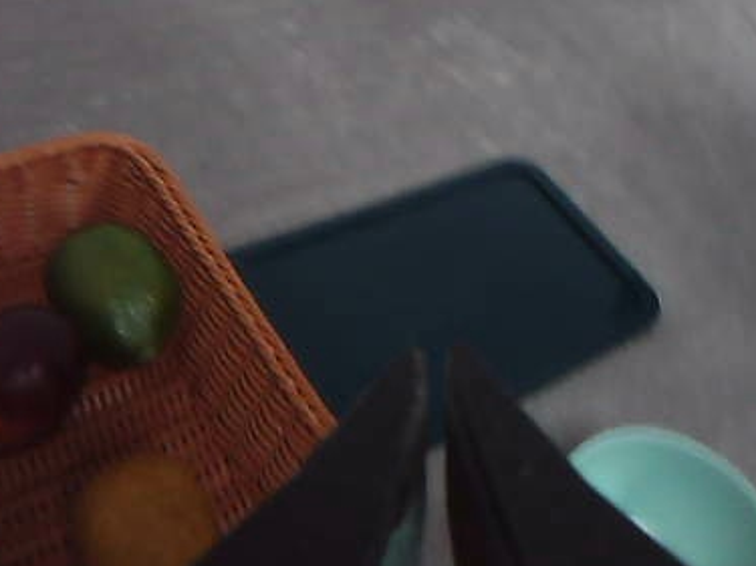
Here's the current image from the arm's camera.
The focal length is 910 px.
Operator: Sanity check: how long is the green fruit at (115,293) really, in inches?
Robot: Roughly 3.0 inches.
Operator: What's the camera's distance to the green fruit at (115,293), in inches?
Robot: Roughly 17.7 inches.
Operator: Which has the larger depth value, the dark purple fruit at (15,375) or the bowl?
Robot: The bowl.
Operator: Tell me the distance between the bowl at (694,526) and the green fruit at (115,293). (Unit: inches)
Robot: Roughly 12.5 inches.
